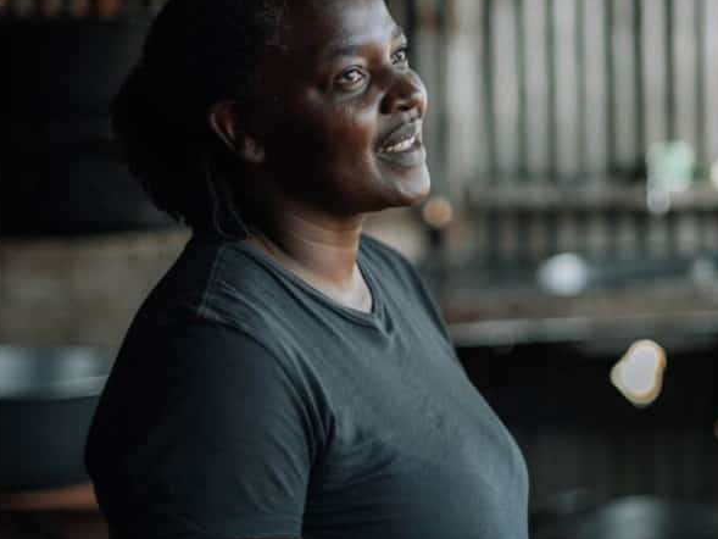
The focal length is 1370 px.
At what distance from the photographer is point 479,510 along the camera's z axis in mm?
1425

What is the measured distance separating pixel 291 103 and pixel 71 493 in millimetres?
1556

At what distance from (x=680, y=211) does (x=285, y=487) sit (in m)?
3.80

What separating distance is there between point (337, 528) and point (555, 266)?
343cm

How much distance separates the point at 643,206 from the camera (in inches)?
187

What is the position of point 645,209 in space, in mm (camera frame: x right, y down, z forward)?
(1016, -213, 4789)

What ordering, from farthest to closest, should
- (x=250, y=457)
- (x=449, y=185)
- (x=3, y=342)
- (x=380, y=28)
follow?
(x=449, y=185), (x=3, y=342), (x=380, y=28), (x=250, y=457)

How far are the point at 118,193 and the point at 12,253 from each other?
0.98ft

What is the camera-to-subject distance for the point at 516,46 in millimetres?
4766

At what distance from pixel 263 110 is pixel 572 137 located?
3.47 m

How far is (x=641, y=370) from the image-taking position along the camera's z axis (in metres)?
4.63

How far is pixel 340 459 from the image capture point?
1.32 m

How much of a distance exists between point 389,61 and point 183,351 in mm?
418

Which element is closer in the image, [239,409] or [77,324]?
[239,409]

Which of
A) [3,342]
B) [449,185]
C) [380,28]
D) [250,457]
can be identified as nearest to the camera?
[250,457]

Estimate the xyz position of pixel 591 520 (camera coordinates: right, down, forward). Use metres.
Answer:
(0.60, 0.65, 3.54)

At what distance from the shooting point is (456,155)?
473 cm

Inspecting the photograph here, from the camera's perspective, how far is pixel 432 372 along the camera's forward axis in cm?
151

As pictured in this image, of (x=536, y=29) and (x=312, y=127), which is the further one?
(x=536, y=29)

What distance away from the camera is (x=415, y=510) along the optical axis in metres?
1.36

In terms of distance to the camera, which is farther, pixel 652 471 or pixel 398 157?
pixel 652 471

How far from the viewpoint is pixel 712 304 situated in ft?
13.0

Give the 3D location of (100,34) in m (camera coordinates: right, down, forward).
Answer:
(-0.66, -0.60, 3.52)
